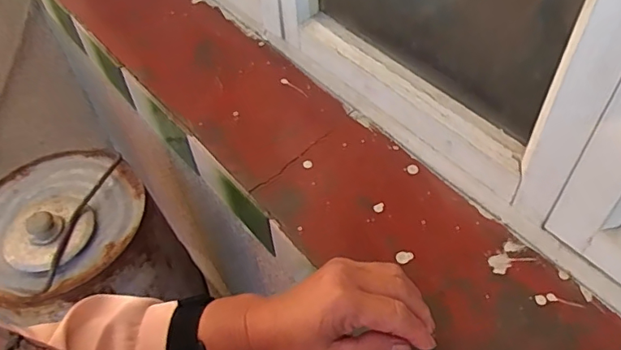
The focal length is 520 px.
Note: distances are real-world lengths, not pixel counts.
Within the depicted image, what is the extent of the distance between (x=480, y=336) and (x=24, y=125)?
1256mm

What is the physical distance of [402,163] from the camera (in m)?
0.541

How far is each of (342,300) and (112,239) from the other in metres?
0.552

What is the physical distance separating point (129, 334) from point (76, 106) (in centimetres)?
111.5

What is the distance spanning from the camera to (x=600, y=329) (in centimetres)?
41.4

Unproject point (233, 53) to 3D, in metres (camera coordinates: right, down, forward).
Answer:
(-0.095, -0.153, 0.666)

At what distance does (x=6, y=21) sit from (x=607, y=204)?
125.4 centimetres

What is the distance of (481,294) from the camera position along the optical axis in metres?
0.446

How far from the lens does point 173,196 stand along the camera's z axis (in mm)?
1202

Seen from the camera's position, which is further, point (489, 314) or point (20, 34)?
point (20, 34)

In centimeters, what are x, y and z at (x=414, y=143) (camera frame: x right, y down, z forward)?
(10.8, -3.3, 53.3)

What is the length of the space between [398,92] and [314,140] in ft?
0.349

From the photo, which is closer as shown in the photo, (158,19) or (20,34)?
(158,19)

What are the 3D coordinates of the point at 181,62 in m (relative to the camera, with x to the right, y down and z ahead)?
(-0.158, -0.138, 0.661)

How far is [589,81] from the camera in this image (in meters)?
0.337

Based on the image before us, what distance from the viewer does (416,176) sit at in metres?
0.531

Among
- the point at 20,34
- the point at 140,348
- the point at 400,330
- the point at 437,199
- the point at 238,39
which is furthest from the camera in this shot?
the point at 20,34

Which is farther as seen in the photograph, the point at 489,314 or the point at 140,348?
the point at 489,314

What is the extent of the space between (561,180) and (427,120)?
0.142m

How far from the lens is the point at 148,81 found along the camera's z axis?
640 millimetres

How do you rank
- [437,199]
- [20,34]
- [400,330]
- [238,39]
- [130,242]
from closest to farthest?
[400,330], [437,199], [238,39], [130,242], [20,34]

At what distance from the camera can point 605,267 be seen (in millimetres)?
409

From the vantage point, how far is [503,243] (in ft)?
1.549
